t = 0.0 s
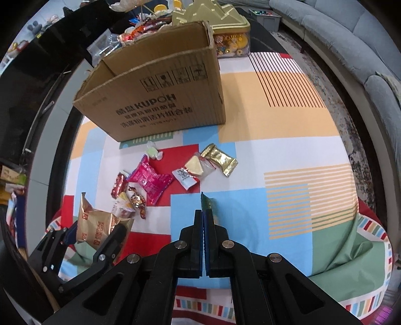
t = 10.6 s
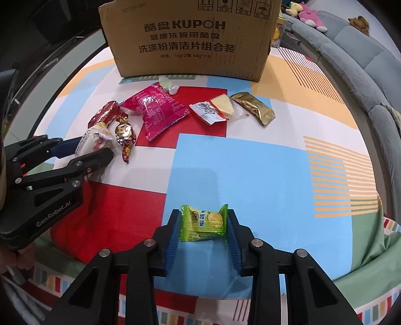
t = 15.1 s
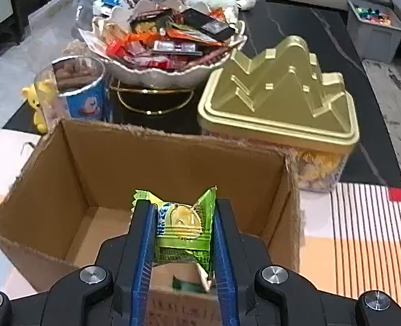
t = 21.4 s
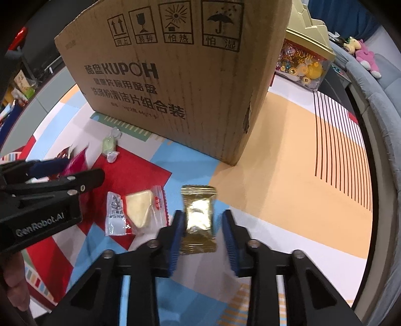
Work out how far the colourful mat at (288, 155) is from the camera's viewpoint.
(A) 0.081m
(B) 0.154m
(B) 0.154m

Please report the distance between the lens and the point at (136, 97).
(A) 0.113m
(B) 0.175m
(A) 0.113m

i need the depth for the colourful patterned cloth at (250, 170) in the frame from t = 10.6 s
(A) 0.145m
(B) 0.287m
(A) 0.145m

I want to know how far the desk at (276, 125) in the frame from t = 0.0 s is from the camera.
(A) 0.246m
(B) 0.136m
(A) 0.246m

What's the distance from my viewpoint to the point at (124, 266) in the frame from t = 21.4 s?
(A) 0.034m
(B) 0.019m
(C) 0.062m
(C) 0.062m

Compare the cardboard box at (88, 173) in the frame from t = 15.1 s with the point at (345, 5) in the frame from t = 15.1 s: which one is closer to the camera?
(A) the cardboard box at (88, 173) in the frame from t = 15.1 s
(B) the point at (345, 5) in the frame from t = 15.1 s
(A) the cardboard box at (88, 173) in the frame from t = 15.1 s

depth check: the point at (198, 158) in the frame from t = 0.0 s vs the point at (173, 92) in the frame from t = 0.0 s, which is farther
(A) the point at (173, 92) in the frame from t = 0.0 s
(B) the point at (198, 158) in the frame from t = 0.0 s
(B) the point at (198, 158) in the frame from t = 0.0 s

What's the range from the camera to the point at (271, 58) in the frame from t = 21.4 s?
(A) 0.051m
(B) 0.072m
(A) 0.051m

